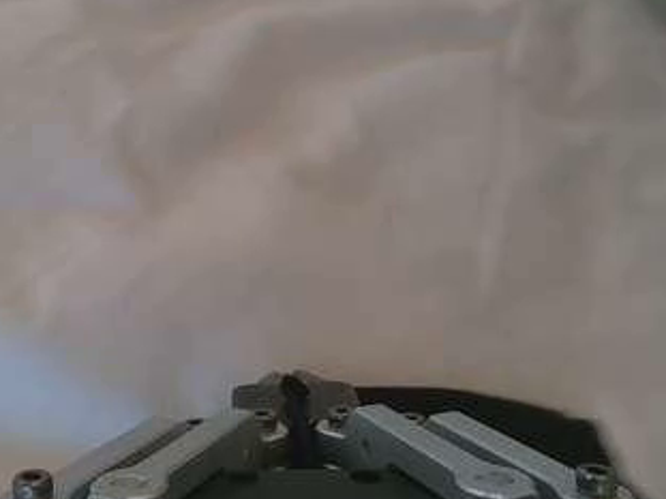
(1) 10 cm: is pixel column 165, row 309 farther than that from the camera? Return a boolean.
Solution: true
(2) Looking from the camera, how much further away is pixel column 450, row 80 than pixel column 427, row 281?
Solution: 15.0 cm
(3) Depth to pixel column 232, row 236, please.
Solution: 26.2 cm
(4) depth of pixel column 470, row 240
Solution: 38.7 cm
(5) Give me the range from the camera to pixel column 542, row 367.
Solution: 37.2 cm
(6) Can you tell how far pixel column 371, row 82 is from the camera?
Solution: 41.1 cm
